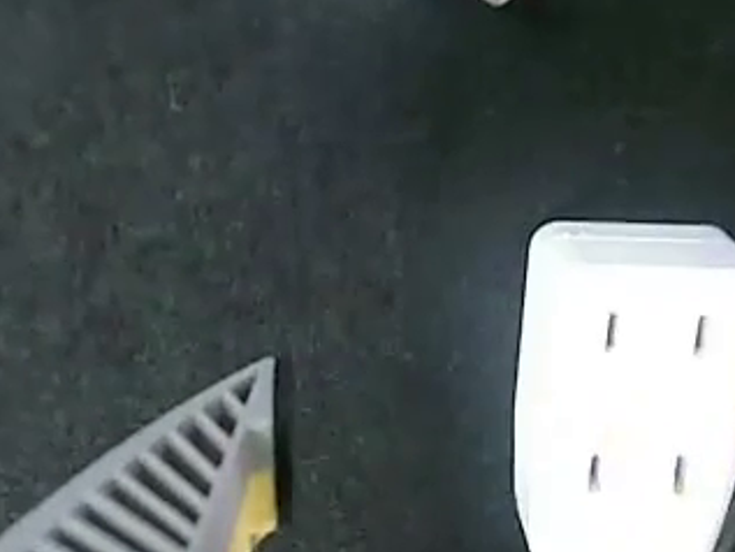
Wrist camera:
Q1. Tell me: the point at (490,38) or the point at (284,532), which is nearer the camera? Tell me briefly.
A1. Pretty sure it's the point at (490,38).

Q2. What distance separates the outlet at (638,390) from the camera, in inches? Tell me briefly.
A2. The outlet at (638,390) sits about 5.7 inches away.

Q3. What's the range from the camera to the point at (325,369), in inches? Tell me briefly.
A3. That's 6.5 inches.

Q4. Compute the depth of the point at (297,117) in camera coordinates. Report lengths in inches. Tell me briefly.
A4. About 5.8 inches.

